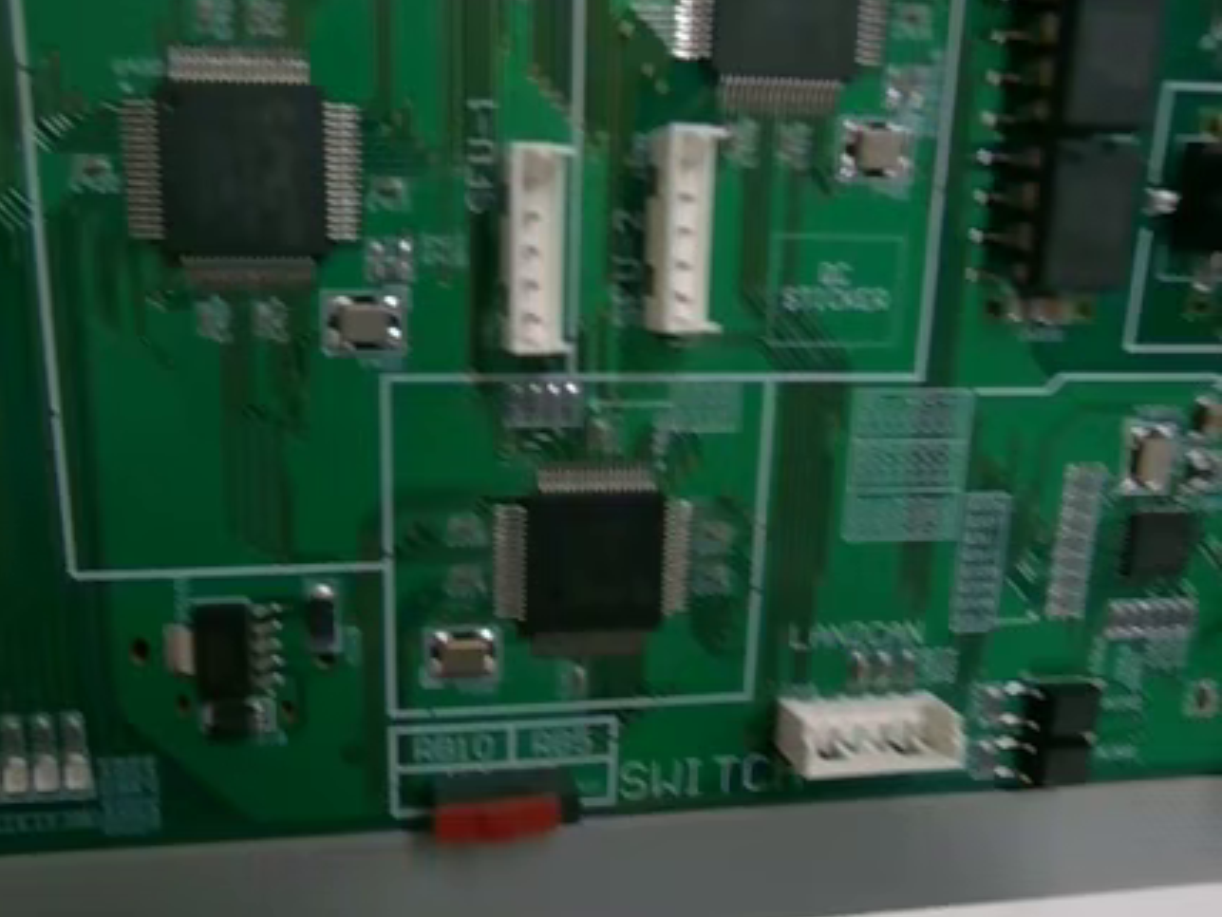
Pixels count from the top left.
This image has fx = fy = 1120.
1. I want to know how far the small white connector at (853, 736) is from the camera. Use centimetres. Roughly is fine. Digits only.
8
